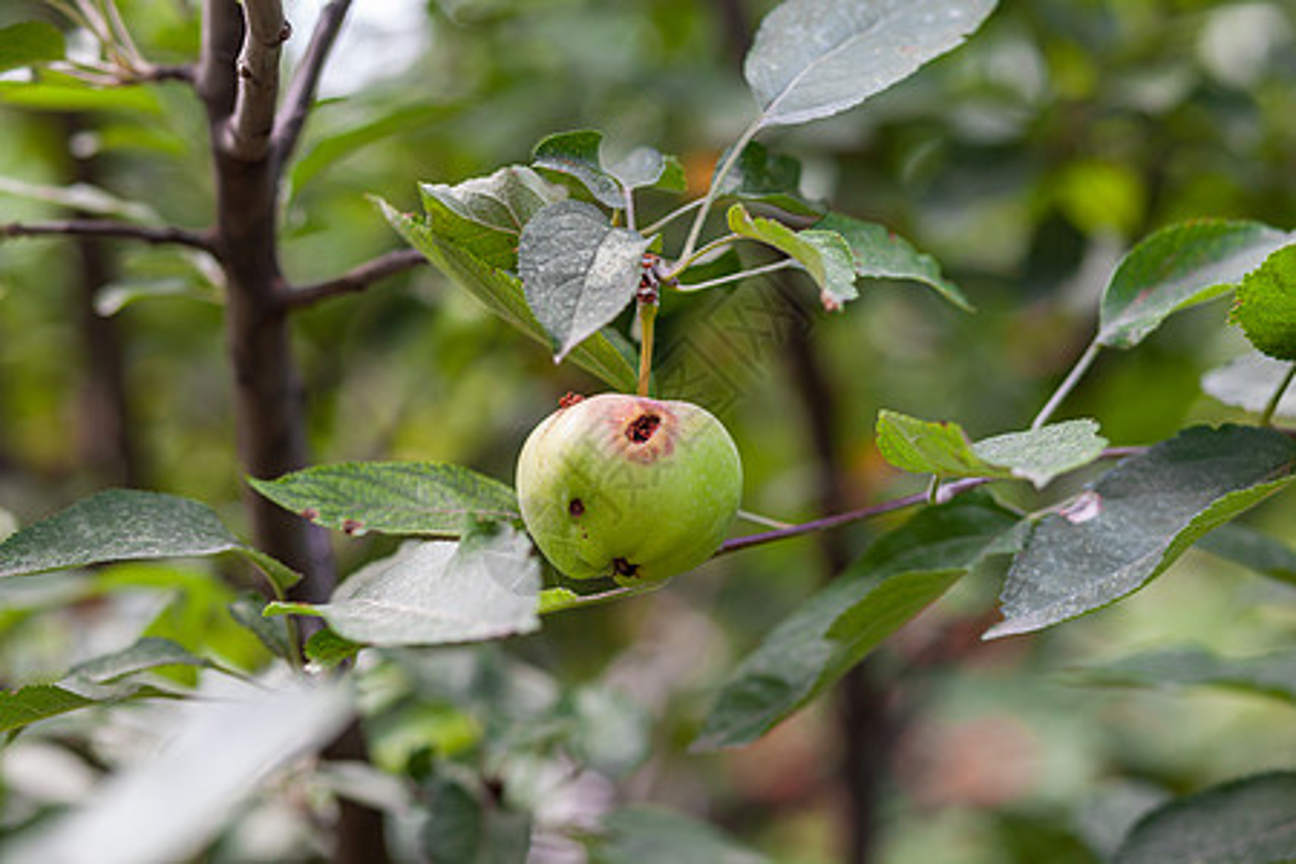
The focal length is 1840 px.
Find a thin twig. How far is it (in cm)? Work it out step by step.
Pixel: (882, 508)
Edge pixels: (718, 551), (1144, 447)
Size in pixels = √((1144 − 718)² + (551 − 447)²) = 439 px
Physical size ≈ 9.9 cm
Depth = focal length × physical size ÷ size in pixels = 1840 × 9.9 ÷ 439 = 41.5 cm
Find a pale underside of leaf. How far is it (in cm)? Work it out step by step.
Pixel: (439, 594)
Edge pixels: (269, 612), (540, 577)
Size in pixels = √((540 − 269)² + (612 − 577)²) = 273 px
Physical size ≈ 5.0 cm
Depth = focal length × physical size ÷ size in pixels = 1840 × 5.0 ÷ 273 = 33.7 cm
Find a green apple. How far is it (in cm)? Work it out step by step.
Pixel: (629, 488)
Edge pixels: (519, 491), (741, 482)
Size in pixels = √((741 − 519)² + (491 − 482)²) = 222 px
Physical size ≈ 4.4 cm
Depth = focal length × physical size ÷ size in pixels = 1840 × 4.4 ÷ 222 = 36.5 cm
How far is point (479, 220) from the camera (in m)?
0.386
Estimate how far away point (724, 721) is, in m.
0.458
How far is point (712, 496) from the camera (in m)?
0.368
